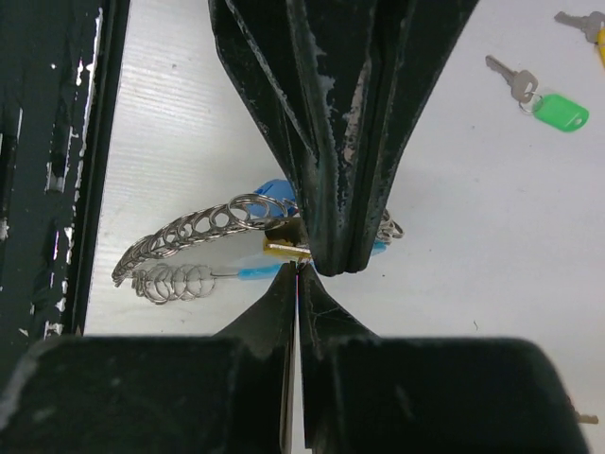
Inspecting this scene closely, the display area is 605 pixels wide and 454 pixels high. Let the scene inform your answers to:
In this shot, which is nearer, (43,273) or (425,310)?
(43,273)

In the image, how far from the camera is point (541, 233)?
320 mm

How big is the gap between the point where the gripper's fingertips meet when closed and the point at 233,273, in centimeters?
13.0

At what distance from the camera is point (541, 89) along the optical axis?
1.010 ft

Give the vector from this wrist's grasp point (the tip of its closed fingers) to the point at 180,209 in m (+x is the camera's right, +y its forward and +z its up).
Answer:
(-0.084, 0.109, 0.030)

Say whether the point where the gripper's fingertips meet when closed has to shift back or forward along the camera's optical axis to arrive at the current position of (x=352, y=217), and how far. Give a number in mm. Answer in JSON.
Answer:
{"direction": "back", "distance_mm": 59}

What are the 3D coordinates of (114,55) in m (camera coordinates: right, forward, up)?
(-0.124, 0.242, 0.114)

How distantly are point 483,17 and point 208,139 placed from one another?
0.24 metres

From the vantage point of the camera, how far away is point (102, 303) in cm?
25.3

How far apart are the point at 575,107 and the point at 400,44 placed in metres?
0.32

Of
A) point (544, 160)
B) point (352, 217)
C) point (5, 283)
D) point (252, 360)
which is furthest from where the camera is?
point (544, 160)

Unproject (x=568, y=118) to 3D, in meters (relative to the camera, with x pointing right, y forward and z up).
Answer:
(0.222, 0.304, 0.091)

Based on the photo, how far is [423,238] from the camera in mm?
298

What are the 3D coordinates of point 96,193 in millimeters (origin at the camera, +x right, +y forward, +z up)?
(-138, 247, 23)

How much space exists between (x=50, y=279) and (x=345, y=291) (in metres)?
0.21

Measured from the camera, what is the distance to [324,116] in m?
0.07

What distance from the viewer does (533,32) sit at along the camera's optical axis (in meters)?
0.30

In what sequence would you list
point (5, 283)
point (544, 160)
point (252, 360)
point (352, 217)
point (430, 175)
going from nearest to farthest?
point (252, 360), point (352, 217), point (5, 283), point (430, 175), point (544, 160)

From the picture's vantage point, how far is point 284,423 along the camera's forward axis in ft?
0.21

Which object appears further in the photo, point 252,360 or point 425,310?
point 425,310

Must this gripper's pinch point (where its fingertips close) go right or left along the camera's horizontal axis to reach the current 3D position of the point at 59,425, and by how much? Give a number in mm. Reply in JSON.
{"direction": "left", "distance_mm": 18}

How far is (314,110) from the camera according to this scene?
7.2 centimetres

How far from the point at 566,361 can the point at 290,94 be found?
385 mm

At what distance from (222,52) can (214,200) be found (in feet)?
0.54

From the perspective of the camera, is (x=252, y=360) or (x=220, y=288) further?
(x=220, y=288)

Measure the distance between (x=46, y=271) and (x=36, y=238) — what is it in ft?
0.07

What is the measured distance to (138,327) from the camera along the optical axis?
0.850 ft
